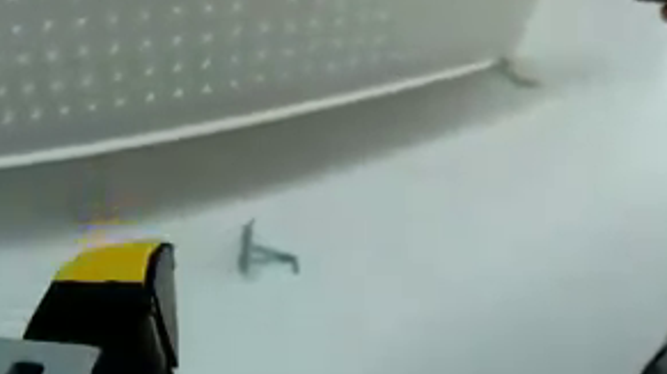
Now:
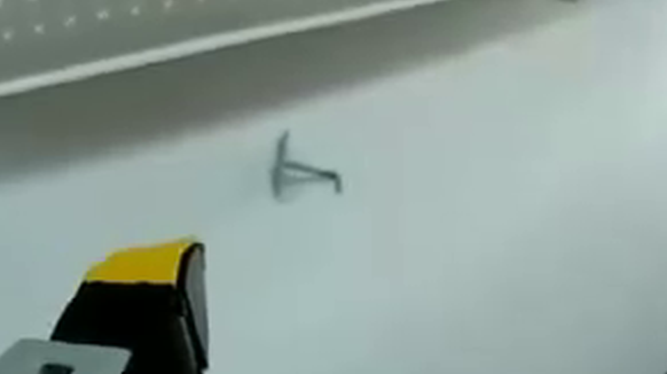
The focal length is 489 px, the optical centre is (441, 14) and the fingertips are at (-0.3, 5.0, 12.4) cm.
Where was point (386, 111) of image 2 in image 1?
[346, 200]
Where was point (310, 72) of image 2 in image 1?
[281, 160]
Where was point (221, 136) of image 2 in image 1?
[196, 219]
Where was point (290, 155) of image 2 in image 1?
[256, 240]
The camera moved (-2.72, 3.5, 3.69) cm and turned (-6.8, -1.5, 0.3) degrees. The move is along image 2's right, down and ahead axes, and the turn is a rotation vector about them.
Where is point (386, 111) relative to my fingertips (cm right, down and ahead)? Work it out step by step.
Match in image 1: (346, 200)
Lens distortion: too large to triangulate
Depth: about 35.3 cm
Right of the camera: about -4.1 cm
Down from the camera: about 7.1 cm
From the fingertips = (right, down, depth) - fingertips = (-4.1, 7.1, 35.3) - (-0.3, 5.0, 12.4) = (-3.8, 2.1, 22.9) cm
Between the fingers? no
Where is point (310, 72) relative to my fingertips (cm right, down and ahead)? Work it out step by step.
Match in image 1: (281, 160)
Lens distortion: too large to triangulate
Depth: about 36.9 cm
Right of the camera: about -10.2 cm
Down from the camera: about 4.5 cm
From the fingertips = (right, down, depth) - fingertips = (-10.2, 4.5, 36.9) - (-0.3, 5.0, 12.4) = (-9.9, -0.5, 24.5) cm
Between the fingers? no
